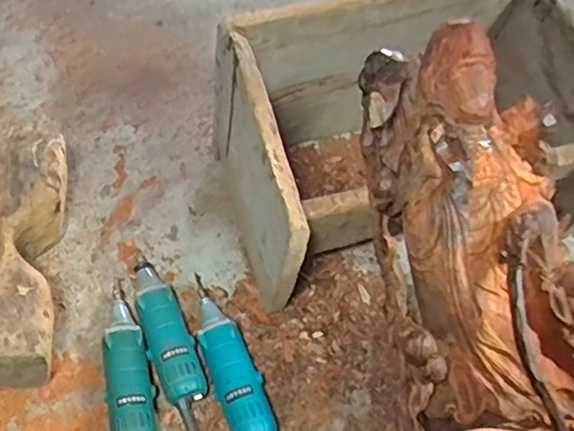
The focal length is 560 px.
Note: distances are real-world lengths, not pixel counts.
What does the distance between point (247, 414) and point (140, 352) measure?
0.490ft

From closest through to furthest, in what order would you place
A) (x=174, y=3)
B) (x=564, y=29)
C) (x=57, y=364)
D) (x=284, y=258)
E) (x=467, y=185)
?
(x=467, y=185) → (x=284, y=258) → (x=57, y=364) → (x=564, y=29) → (x=174, y=3)

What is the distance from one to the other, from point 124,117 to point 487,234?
619 millimetres

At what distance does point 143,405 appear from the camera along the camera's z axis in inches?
23.89

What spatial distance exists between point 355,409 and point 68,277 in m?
0.419

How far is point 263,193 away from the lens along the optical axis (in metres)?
0.648

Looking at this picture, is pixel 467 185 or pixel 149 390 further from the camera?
pixel 149 390

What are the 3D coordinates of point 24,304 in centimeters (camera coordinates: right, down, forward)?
(-29.8, 10.0, 59.9)

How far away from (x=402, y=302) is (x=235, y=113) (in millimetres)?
310

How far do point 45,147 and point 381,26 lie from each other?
0.464 metres

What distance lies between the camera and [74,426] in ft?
2.035

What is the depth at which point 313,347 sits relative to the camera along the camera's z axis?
725mm

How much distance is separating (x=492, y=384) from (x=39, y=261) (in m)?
0.586

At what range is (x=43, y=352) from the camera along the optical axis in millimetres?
578

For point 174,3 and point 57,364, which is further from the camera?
point 174,3

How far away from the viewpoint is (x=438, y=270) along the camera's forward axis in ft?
1.764

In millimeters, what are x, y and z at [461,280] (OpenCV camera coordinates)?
(151, 60, 526)

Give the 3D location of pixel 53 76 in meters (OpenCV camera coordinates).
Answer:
(-0.401, -0.235, 0.956)

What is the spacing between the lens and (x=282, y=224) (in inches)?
23.32

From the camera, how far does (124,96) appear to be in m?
0.959

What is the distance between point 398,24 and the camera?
0.785 m

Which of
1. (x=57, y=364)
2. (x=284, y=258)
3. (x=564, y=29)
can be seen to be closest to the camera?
(x=284, y=258)
